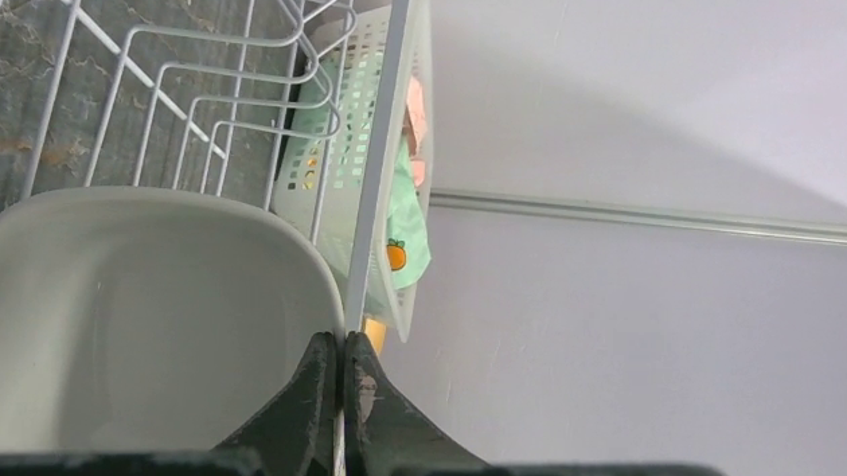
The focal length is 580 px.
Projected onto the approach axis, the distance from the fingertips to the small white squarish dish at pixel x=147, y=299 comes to 2.1 cm.
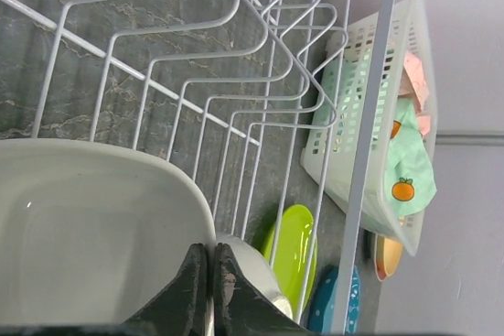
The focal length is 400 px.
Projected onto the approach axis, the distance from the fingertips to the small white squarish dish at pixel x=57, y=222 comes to 1.9 cm.
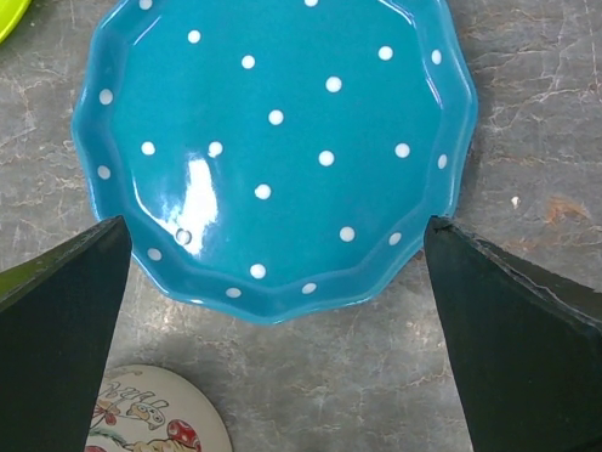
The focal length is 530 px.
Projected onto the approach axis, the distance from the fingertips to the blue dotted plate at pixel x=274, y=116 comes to 10.7 cm.
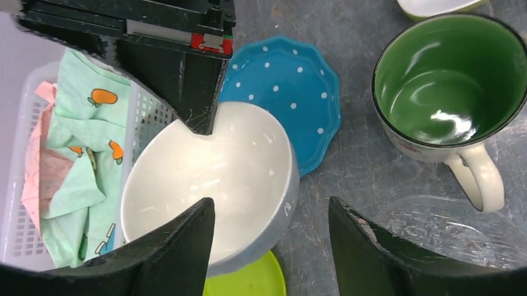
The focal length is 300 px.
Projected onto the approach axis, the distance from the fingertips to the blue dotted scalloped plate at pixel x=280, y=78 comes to 24.8 cm.
